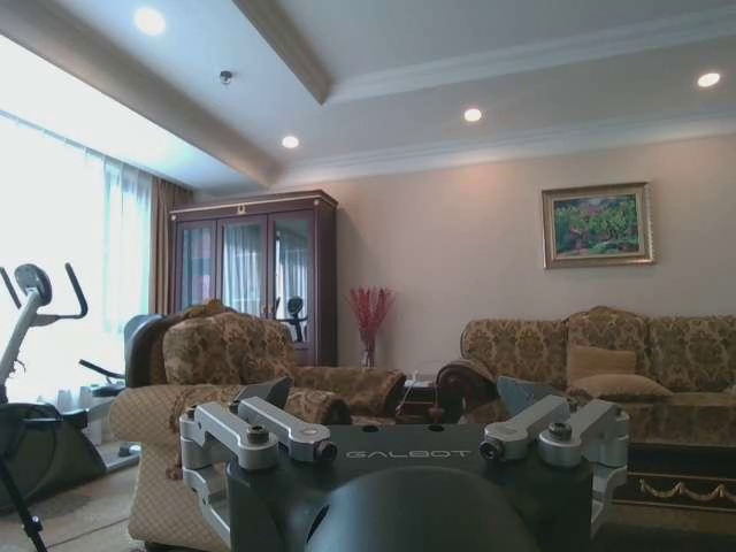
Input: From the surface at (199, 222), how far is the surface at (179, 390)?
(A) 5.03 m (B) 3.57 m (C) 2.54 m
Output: C
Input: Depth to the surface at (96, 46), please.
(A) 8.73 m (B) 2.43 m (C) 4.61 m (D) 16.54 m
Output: B
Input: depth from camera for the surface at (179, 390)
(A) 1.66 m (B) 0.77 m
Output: A
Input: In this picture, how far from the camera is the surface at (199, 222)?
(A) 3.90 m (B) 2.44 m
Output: A
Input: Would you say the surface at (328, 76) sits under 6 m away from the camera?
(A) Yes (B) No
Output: A
